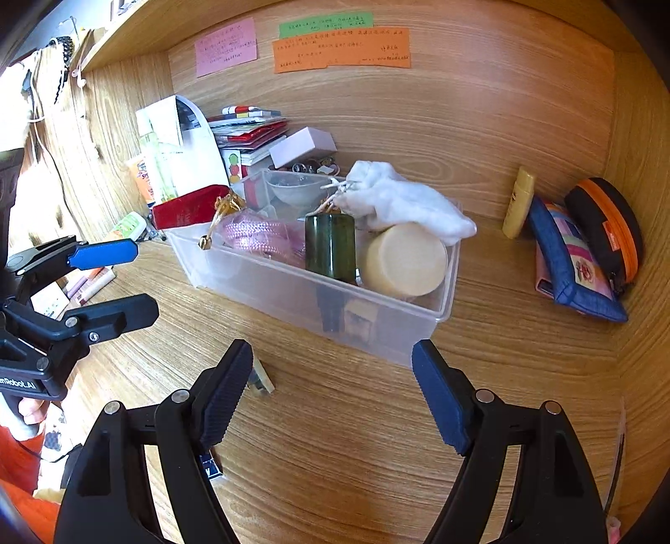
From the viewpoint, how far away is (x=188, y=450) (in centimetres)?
4.7

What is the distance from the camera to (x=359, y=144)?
35.1 cm

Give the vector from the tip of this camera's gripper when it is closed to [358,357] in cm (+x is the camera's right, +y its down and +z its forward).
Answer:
(2.1, 2.7, 6.9)

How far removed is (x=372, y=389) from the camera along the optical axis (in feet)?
0.582

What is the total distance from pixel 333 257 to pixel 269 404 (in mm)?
122

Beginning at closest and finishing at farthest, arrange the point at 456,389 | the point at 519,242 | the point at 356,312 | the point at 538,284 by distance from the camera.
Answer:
the point at 456,389
the point at 356,312
the point at 538,284
the point at 519,242

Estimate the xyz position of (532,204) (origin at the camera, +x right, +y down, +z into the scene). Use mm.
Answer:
(272, -100, 260)

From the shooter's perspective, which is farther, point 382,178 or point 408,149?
point 408,149

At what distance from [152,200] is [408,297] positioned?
1.593 ft

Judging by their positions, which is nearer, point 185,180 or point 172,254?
point 172,254

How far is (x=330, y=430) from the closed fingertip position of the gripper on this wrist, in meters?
0.074

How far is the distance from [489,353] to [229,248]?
23.2 centimetres

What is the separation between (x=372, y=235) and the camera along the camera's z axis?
20.2 centimetres

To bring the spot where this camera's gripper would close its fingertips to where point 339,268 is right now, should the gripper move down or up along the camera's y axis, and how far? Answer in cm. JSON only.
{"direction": "up", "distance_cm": 4.4}

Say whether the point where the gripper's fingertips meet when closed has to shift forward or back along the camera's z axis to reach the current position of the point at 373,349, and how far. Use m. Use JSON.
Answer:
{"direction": "forward", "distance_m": 0.061}

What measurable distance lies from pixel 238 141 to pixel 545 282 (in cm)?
41.8

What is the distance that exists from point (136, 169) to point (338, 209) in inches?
16.70

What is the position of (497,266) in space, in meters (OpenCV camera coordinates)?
(0.198, -0.014, 0.263)

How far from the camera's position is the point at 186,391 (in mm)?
70

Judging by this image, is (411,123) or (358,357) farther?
(411,123)

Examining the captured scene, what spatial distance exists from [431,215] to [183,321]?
24.7cm

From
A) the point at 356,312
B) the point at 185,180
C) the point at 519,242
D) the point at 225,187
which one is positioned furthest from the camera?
the point at 185,180

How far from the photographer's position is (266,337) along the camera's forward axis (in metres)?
0.218

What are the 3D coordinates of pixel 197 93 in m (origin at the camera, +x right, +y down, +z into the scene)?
(-0.263, -0.364, 0.361)

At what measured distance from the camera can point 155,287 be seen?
0.905 ft

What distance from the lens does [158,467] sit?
0.124 meters

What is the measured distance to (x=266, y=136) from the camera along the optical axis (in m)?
0.319
